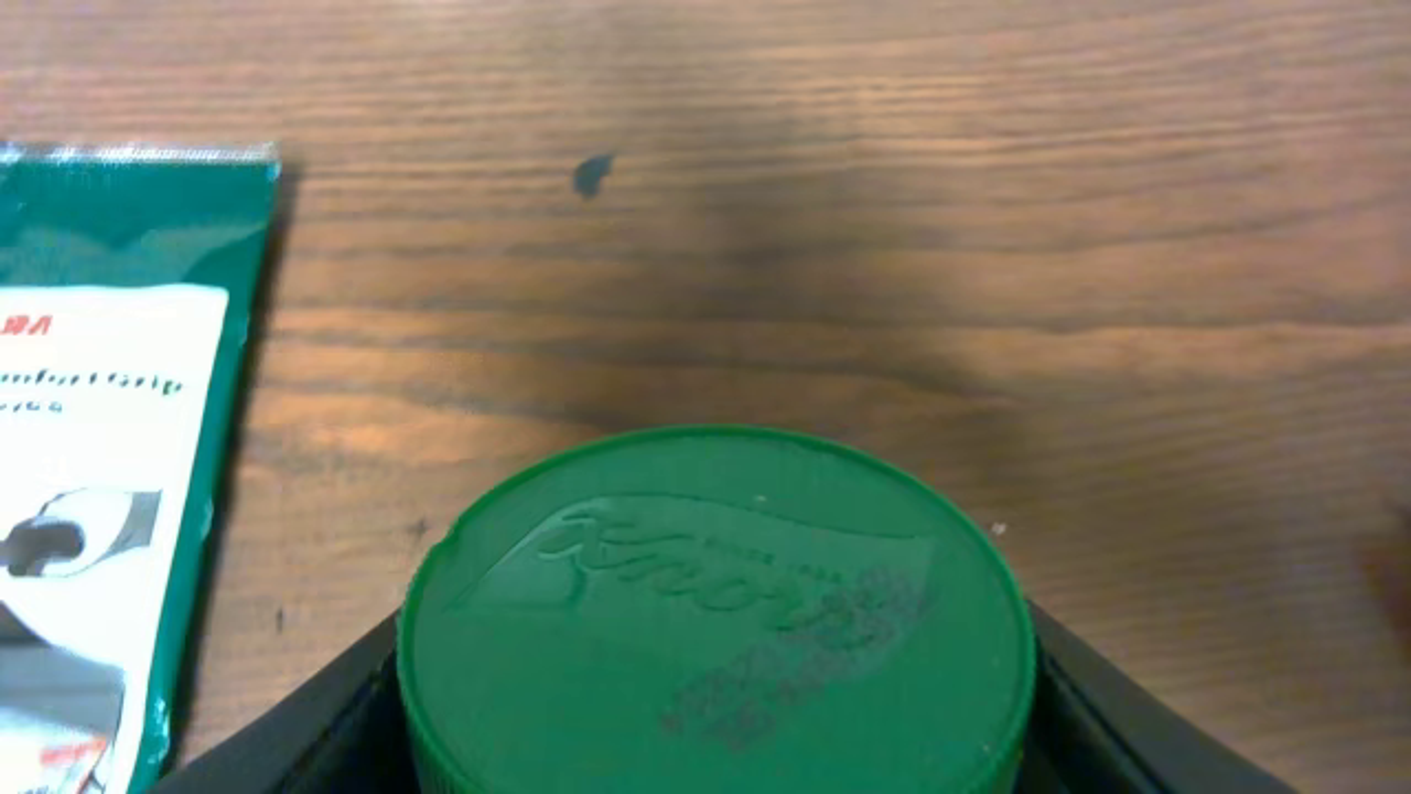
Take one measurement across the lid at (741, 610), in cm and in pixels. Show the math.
Physical size ≈ 6.3 cm
Edges: (404, 610), (1026, 610)
Size in the image = 1026 − 404 = 622 px
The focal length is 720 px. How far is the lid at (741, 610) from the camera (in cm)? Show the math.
Distance = focal length × physical size / size in the image = 720 × 6.3 / 622 = 7.3 cm
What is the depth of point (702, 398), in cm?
19.4
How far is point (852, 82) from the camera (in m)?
0.230
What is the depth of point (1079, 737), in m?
0.061
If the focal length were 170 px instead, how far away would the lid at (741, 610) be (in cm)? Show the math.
Distance = focal length × physical size / size in the image = 170 × 6.3 / 622 = 1.7 cm
